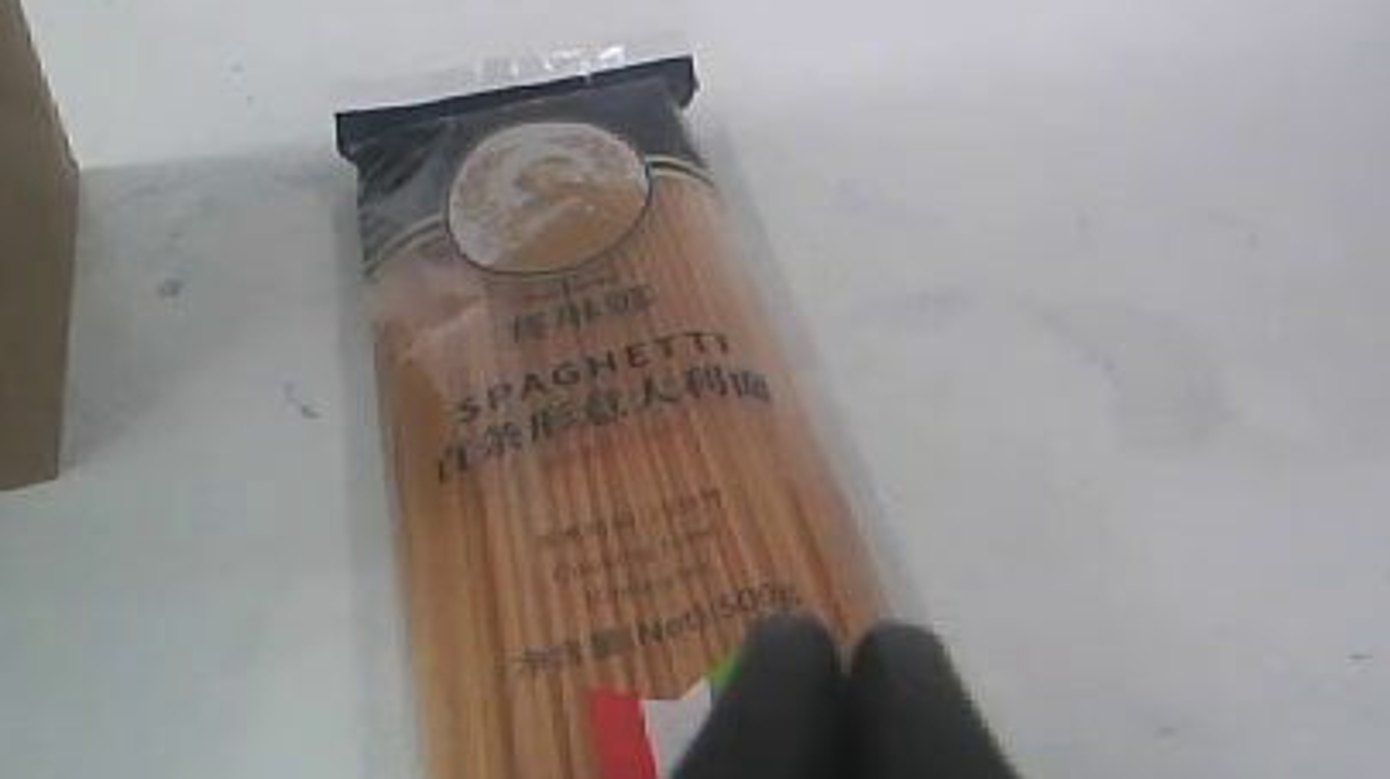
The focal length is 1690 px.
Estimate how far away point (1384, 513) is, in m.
0.360
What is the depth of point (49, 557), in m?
0.368
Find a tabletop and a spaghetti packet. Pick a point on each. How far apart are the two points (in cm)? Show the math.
Tabletop: pixel (1196, 235), depth ≈ 44.5 cm
Spaghetti packet: pixel (595, 478), depth ≈ 33.5 cm
Difference in the image plane ≈ 15.1 cm
Depth difference = 44.5 − 33.5 = 11.0 cm
Straight-line distance = √(difference in the image plane² + depth difference²) = √(15.1² + 11.0²) = 18.7 cm
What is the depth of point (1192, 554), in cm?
35.2
